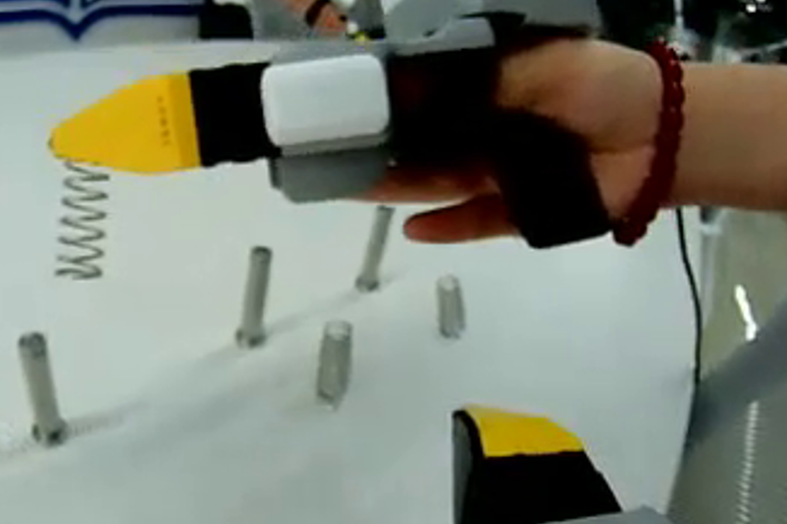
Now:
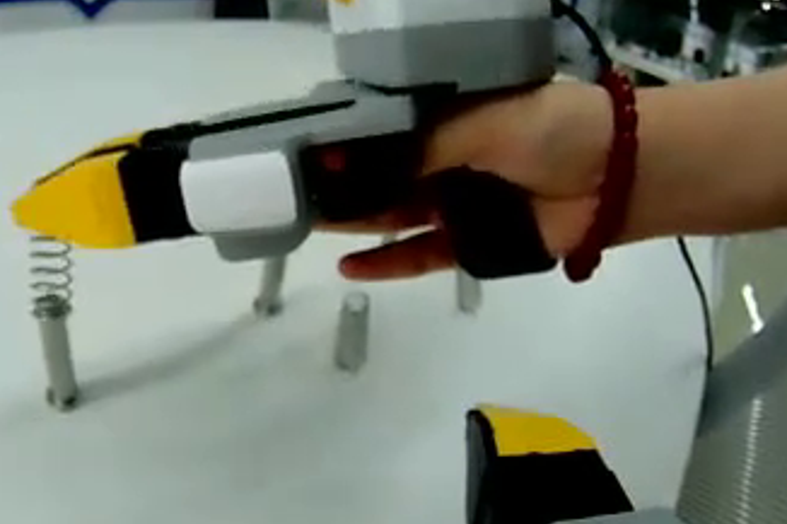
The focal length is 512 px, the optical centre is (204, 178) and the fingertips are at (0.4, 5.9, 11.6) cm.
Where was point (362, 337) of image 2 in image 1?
[345, 365]
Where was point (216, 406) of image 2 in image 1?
[199, 439]
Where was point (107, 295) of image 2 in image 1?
[89, 331]
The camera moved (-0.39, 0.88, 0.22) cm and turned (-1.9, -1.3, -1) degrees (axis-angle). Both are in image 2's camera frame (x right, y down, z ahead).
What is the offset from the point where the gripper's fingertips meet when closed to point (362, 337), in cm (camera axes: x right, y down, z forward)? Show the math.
In image 1: (345, 365)
Lens distortion: too large to triangulate
Depth ~ 24.8 cm
Right of the camera ~ 8.2 cm
Down from the camera ~ 8.2 cm
From the fingertips = (right, down, depth) - fingertips = (8.2, 8.2, 24.8) - (0.4, 5.9, 11.6) = (7.8, 2.3, 13.2) cm
Between the fingers? no
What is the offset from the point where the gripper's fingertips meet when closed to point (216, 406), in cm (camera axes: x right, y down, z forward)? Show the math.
In image 1: (199, 439)
Lens distortion: too large to triangulate
Depth ~ 21.3 cm
Right of the camera ~ 0.5 cm
Down from the camera ~ 10.2 cm
From the fingertips = (right, down, depth) - fingertips = (0.5, 10.2, 21.3) - (0.4, 5.9, 11.6) = (0.1, 4.3, 9.7) cm
Between the fingers? no
